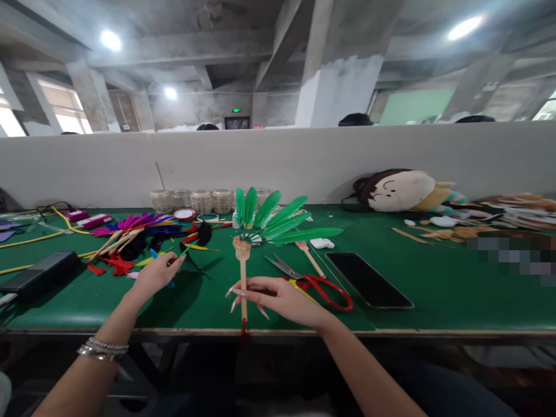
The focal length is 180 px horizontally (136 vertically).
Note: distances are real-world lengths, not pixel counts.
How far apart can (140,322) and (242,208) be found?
30.8 centimetres

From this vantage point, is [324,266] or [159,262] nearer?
[159,262]

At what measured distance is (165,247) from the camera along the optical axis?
447 millimetres

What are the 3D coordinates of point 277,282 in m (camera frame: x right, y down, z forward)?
(-0.004, 0.144, 0.278)

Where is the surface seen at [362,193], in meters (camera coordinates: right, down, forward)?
(0.311, -0.078, 0.855)

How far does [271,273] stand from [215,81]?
680.0 centimetres

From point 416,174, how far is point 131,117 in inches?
320.98

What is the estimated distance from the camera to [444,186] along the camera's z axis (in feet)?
2.76

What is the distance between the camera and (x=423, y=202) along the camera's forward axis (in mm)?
835

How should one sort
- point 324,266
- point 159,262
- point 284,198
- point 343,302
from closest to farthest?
1. point 159,262
2. point 343,302
3. point 324,266
4. point 284,198

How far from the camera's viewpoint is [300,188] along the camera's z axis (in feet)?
2.71

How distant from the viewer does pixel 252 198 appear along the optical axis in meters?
0.30

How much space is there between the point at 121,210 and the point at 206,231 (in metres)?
0.52

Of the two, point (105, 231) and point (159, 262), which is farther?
point (105, 231)

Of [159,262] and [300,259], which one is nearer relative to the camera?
[159,262]

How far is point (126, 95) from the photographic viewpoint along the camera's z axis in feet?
14.71

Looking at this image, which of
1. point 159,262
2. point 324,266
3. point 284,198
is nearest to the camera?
point 159,262

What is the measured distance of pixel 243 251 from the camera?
0.936 feet

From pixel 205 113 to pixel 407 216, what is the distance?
25.195 ft

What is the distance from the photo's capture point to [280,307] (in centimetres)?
25.8

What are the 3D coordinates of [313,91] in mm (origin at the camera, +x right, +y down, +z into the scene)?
(296, -1443, 1868)

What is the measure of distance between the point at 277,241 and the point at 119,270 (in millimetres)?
386

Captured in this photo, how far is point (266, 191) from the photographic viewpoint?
0.74 meters
